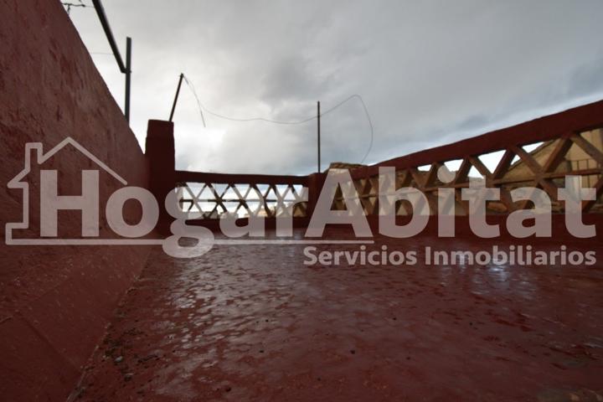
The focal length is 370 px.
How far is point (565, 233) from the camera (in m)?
2.732
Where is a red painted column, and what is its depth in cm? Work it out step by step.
Location: (161, 166)
Edge pixels: (159, 120), (164, 233)
Span in the image = sqrt((164 - 159)^2 + (233 - 120)^2) = 113 px
True span ≈ 147.9 cm
Depth = focal length * true span / span in the image = 370 * 147.9 / 113 = 484.3 cm
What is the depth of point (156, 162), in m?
4.789
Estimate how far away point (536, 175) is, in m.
2.822
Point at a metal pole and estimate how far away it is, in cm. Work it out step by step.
Location: (127, 77)
Edge pixels: (128, 37), (128, 122)
Span in the image = 122 - 37 = 85 px
True span ≈ 101.4 cm
Depth = focal length * true span / span in the image = 370 * 101.4 / 85 = 441.4 cm
